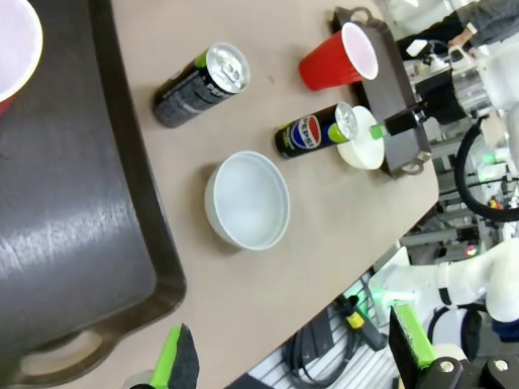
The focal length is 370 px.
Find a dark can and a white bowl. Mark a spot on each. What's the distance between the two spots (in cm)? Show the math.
Dark can: pixel (218, 74), depth ≈ 32.7 cm
White bowl: pixel (247, 195), depth ≈ 47.1 cm
Offset across the image ≈ 11.7 cm
Depth offset = 47.1 - 32.7 = 14.4 cm
Straight-line distance = √(offset across the image² + depth offset²) = √(11.7² + 14.4²) = 18.6 cm
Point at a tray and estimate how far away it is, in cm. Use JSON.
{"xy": [64, 253], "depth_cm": 30.7}
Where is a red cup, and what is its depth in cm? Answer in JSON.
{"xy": [344, 61], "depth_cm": 53.2}
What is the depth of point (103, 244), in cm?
34.2
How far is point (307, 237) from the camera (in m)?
0.56
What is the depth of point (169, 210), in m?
0.41
